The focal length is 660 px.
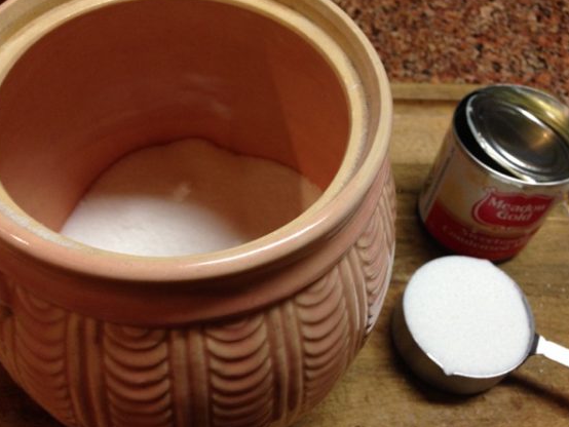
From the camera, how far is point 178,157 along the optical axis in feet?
1.59

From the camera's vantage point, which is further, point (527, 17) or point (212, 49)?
point (527, 17)

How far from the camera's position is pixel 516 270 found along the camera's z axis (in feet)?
1.64

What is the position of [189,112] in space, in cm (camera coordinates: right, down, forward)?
(-7, -7, 47)

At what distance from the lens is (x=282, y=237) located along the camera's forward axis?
0.26 metres

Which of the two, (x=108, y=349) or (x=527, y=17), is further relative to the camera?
(x=527, y=17)

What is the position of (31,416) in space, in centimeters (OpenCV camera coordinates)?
(-15, 12, 39)

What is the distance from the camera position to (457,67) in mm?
638

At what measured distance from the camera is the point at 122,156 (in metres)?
0.48

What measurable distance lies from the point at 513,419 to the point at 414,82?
1.03 ft

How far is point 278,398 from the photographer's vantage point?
0.30m

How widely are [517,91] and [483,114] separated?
0.04m

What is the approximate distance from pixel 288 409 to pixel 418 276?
171mm

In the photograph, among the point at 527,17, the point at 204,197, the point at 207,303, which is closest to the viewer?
the point at 207,303

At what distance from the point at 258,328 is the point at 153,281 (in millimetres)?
52

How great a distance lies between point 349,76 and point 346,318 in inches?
4.8

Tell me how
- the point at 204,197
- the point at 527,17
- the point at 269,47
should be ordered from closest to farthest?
1. the point at 269,47
2. the point at 204,197
3. the point at 527,17

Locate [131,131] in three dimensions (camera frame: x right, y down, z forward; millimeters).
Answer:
(-108, -58, 469)

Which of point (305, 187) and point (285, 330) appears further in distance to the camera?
point (305, 187)

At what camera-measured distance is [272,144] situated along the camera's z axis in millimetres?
463

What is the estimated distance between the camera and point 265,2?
371mm

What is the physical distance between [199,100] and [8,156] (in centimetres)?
14

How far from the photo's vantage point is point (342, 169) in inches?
11.5
